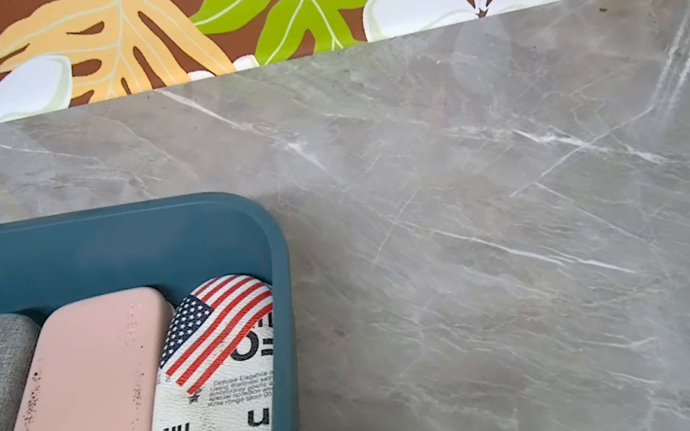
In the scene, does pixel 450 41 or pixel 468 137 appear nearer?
pixel 468 137

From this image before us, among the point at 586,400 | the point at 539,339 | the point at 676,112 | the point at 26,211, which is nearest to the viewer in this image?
the point at 586,400

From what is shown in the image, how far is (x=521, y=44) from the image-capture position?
42.8cm

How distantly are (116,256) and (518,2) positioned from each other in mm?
428

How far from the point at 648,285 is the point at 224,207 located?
24.1cm

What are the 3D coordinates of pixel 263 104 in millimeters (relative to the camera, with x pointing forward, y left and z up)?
(433, 68, 86)

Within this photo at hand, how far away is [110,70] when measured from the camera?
1.619ft

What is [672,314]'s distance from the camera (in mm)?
244

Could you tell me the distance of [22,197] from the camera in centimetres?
40.6

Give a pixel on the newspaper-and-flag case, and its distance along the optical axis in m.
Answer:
(221, 427), 0.210 m

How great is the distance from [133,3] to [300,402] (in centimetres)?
37.1

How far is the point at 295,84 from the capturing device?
0.444 metres

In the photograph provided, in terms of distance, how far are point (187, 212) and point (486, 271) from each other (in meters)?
0.175

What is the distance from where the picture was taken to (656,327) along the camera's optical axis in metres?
0.241

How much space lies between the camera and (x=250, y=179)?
1.226 feet

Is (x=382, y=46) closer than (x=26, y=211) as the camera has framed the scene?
No

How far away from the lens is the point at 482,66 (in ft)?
1.370

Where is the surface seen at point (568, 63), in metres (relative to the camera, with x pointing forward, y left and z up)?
(0.400, -0.187, 0.115)
